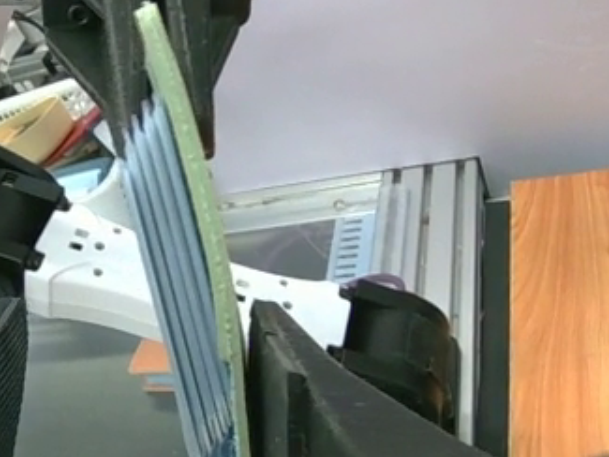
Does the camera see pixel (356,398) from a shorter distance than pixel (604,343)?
Yes

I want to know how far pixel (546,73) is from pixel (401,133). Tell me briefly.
As the crow flies, pixel (546,73) to pixel (401,133) is 5.4 in.

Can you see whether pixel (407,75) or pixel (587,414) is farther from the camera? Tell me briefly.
Measured from the camera, the farther of pixel (407,75) and pixel (587,414) is pixel (407,75).

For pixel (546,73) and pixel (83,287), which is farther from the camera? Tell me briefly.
Of pixel (546,73) and pixel (83,287), the one farther from the camera is pixel (546,73).

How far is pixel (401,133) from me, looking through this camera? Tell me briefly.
Seen from the camera, pixel (401,133) lies at a depth of 30.8 in.

